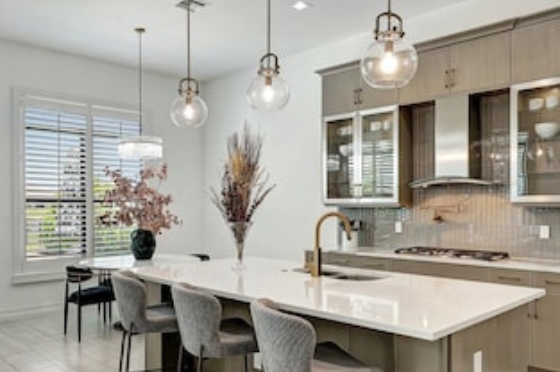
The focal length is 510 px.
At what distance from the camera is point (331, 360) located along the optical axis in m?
2.28

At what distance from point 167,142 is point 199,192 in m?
0.93

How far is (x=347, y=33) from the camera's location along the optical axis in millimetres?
5847

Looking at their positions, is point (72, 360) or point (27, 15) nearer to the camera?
point (72, 360)

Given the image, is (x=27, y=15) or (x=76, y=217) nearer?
(x=27, y=15)

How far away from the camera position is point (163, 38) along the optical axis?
19.2 feet

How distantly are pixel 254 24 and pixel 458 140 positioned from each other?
7.93 ft

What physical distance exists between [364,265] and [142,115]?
3.87 m

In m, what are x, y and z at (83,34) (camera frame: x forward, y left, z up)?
(5.66, 2.24, 1.70)

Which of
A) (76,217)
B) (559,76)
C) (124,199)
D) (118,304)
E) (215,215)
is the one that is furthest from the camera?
(215,215)

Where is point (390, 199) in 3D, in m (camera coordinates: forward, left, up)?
(5.11, -1.08, -0.14)

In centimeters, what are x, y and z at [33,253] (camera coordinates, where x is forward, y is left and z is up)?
(587, 299, -81)

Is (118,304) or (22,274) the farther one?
(22,274)

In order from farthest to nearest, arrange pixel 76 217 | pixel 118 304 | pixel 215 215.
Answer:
pixel 215 215
pixel 76 217
pixel 118 304

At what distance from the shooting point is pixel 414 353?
210 centimetres

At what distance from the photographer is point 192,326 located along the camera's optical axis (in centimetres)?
252

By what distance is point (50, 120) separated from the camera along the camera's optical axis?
611 cm

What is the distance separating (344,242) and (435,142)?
1467 millimetres

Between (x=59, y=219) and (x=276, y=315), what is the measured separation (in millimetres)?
4948

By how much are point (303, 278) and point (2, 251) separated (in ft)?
13.8

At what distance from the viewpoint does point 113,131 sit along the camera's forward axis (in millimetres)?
6735

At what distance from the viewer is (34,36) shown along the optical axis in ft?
18.6

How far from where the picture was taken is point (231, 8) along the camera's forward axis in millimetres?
5009
